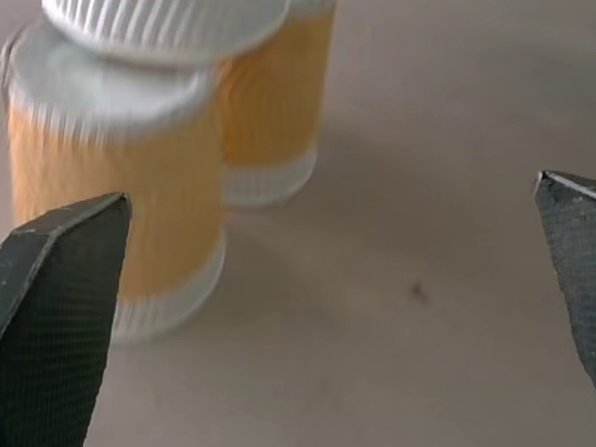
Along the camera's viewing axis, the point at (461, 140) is 283mm out.
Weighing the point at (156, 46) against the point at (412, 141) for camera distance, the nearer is the point at (156, 46).
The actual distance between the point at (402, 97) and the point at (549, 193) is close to 215mm.
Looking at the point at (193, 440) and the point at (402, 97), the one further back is the point at (402, 97).
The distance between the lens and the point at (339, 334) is 203mm.
